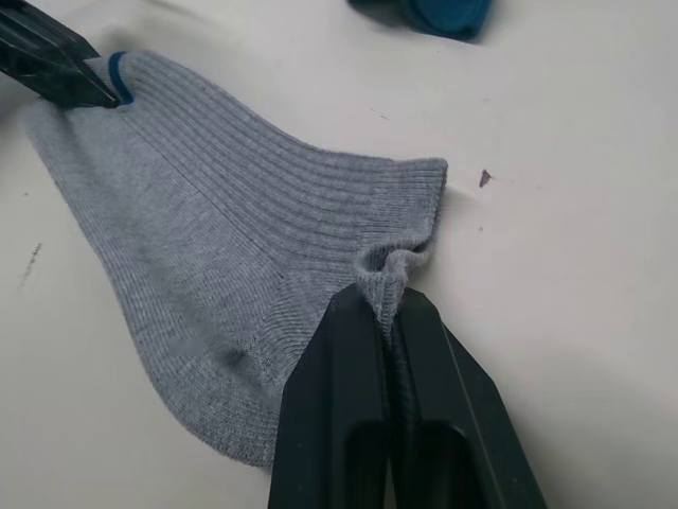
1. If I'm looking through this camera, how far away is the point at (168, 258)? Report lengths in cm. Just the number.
12.0
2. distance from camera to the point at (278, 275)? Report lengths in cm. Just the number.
10.8
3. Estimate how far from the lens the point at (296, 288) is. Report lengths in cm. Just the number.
10.4
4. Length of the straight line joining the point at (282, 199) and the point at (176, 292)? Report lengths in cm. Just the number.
3.9
